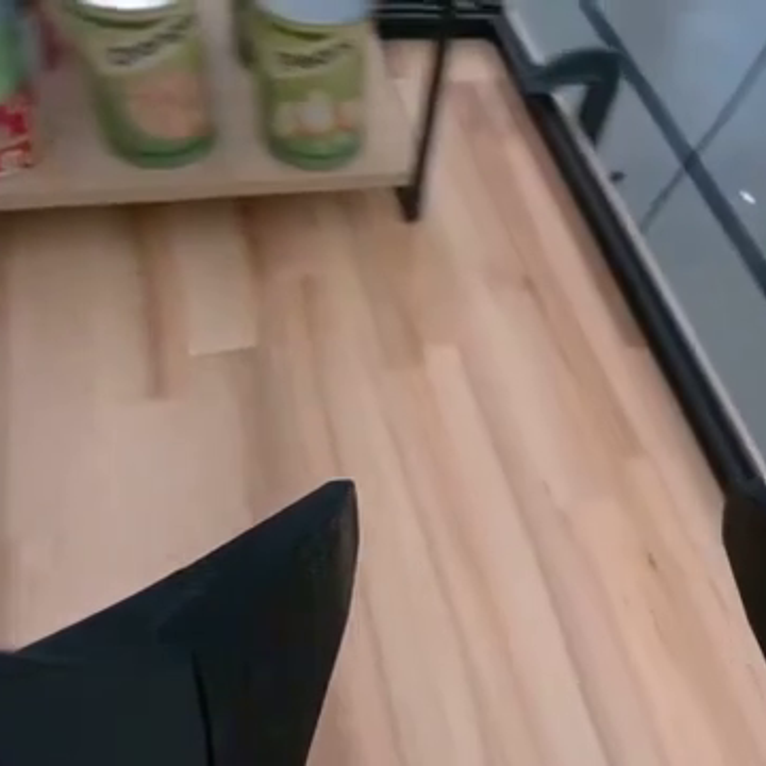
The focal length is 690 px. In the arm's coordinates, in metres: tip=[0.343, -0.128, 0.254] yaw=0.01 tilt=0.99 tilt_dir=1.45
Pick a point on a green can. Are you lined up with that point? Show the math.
Green can: at (305, 52)
Going straight down, the gripper lands at: (398, 749)
Offset right in the image ≈ -0.089 m
Offset up in the image ≈ 0.320 m
Image right, in the arm's axes = (cos(yaw), sin(yaw)) = (cos(0.01), sin(0.01)) = (1.000, 0.010)
Image up, in the arm's axes = (-sin(yaw), cos(yaw)) = (-0.010, 1.000)
Move = offset right × image right + offset up × image up = -0.089 × (1.000, 0.010) + 0.320 × (-0.010, 1.000) = (-0.092, 0.319) m
Target = tip + move = (0.343, -0.128) + (-0.092, 0.319) = (0.251, 0.191) m
Length of the move = √((-0.092)² + 0.319²) = 0.332 m
Lined up (within 0.02 m)? 0.332 ≥ 0.02, so no
